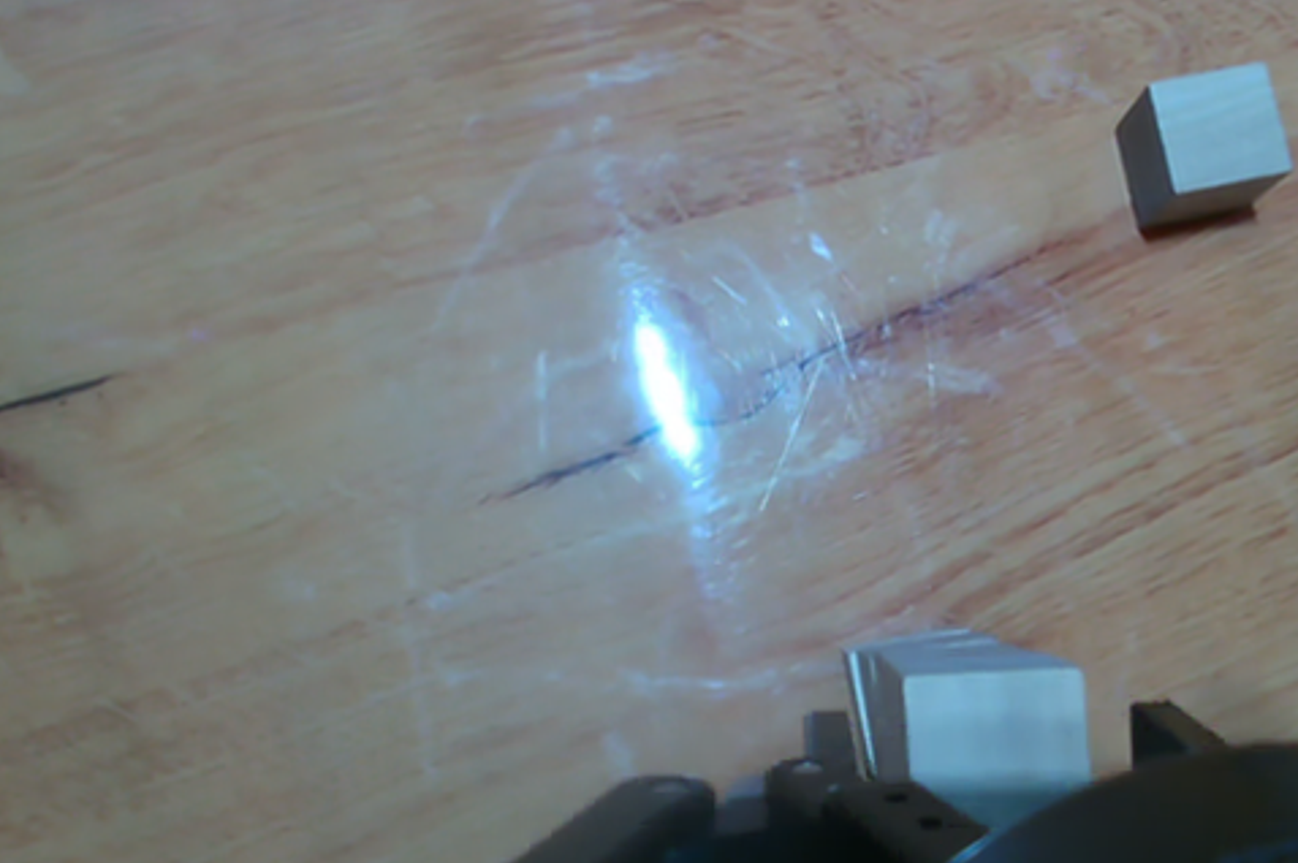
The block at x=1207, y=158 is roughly 41 millimeters across.
